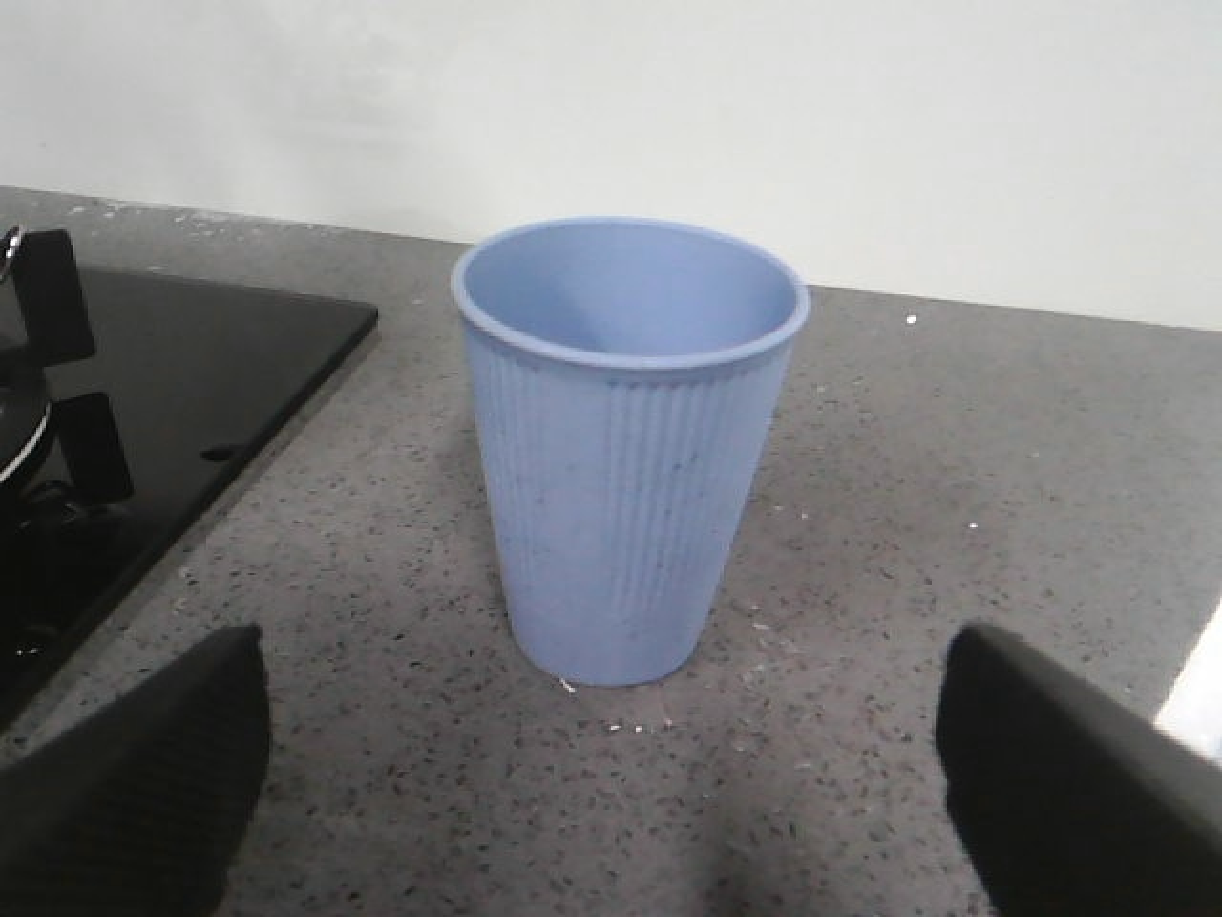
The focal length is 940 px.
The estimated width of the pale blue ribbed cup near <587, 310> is 6.7 cm.
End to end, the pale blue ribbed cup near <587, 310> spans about 11.9 cm.
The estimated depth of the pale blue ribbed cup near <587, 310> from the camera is 25.1 cm.
